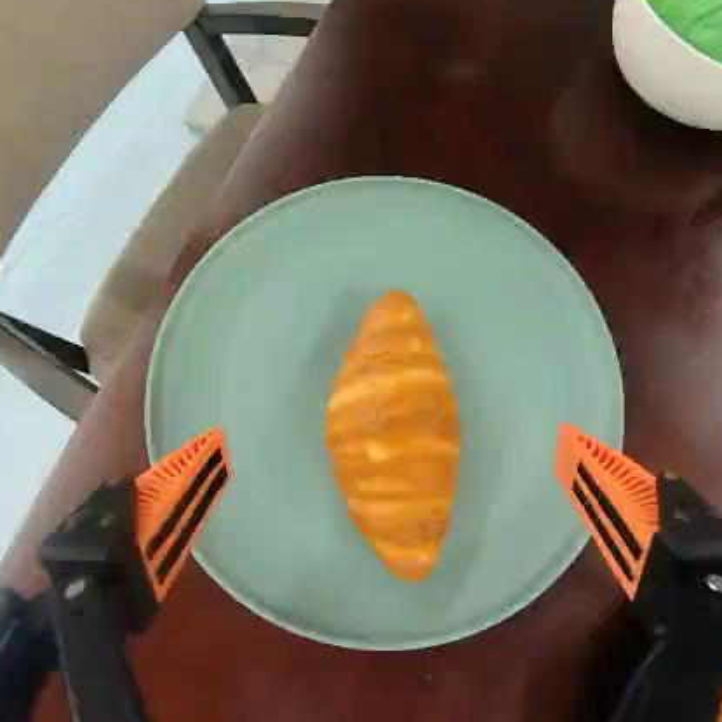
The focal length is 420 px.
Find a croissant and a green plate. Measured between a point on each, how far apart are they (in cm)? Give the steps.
Croissant: pixel (394, 434), depth ≈ 19.1 cm
Green plate: pixel (524, 303), depth ≈ 25.1 cm
Difference in the image plane ≈ 10.4 cm
Depth difference = 25.1 - 19.1 = 6.0 cm
Straight-line distance = sqrt(difference in the image plane^2 + depth difference^2) = sqrt(10.4^2 + 6.0^2) = 12.0 cm
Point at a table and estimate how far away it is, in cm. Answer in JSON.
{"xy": [489, 42], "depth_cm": 32.3}
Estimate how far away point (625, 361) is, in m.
0.25
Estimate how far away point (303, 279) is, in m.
0.25
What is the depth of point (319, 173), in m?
0.28
